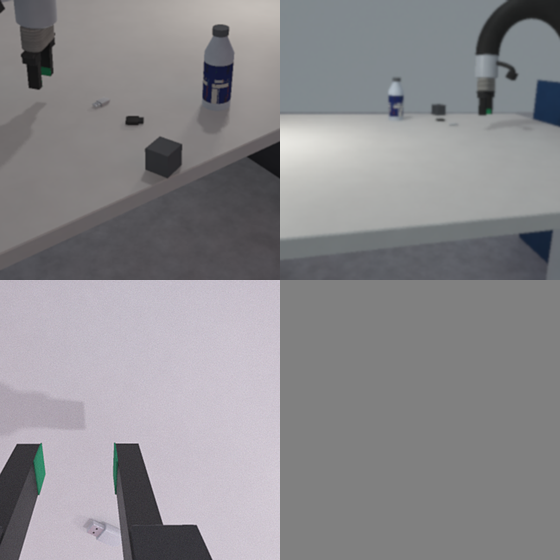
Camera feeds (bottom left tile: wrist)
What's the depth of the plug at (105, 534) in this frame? ~21.6cm.
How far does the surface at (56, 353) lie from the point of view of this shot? ~15.7cm.
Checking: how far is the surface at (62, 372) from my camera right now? ~16.3cm.
